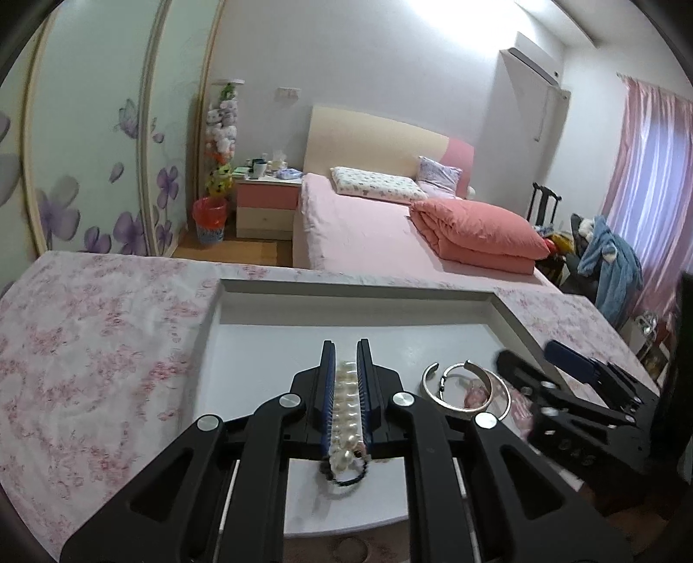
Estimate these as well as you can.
How far apart are point <241, 237> and point <411, 140> in real space, point to point? Round it. Reply in plain English.
I'd say 156 cm.
How far apart are point <559, 354> and point <378, 479> in real space, point to point? Round it. Reply in plain English.
I'd say 17 cm.
How far apart are point <148, 221> and point <136, 244> in real space, point to point? Round it. Reply in plain English.
I'd say 16 cm.
What's the depth to point <378, 479>? Round it. Reply in plain English.
Roughly 14 cm.
Is point <241, 237> nearer to the camera than point <559, 354>, or the other way round? Reply in plain English.
The nearer one is point <559, 354>.
What depth does the camera see point <405, 124> at? Round it. Reply in plain English.
It's about 186 cm away.
Could you estimate how far point <411, 140> is from the camera? Round it. Reply in plain English.
It's 194 cm away.
